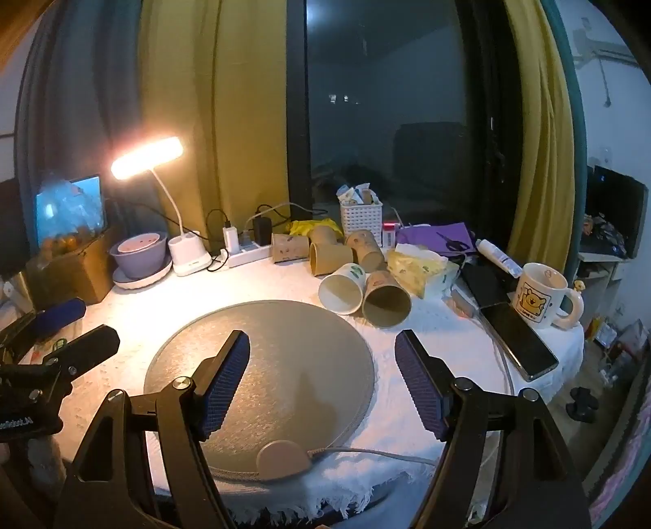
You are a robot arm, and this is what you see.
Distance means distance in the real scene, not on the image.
A straight line from the point at (203, 328) to the point at (130, 276) would be 0.302 metres long.
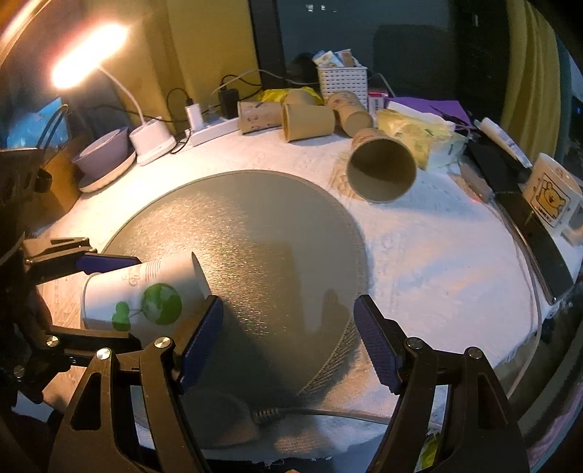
A straight line from the point at (255, 160) to the point at (290, 131) would be 0.075 metres long.
